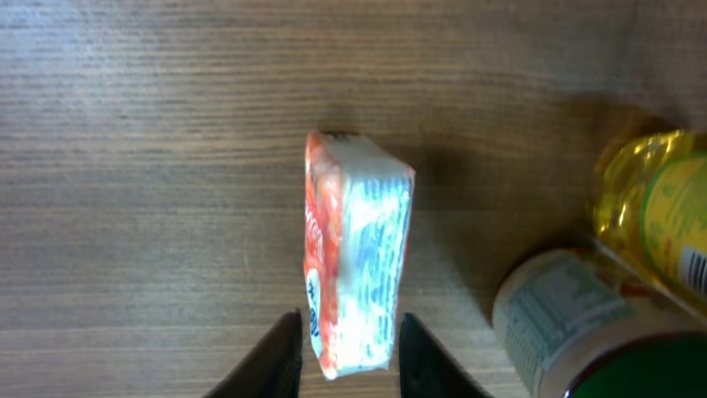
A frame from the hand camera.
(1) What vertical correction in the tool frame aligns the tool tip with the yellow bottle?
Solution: 0.024 m up
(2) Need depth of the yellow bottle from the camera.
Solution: about 0.130 m
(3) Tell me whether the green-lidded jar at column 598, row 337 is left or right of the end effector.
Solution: right
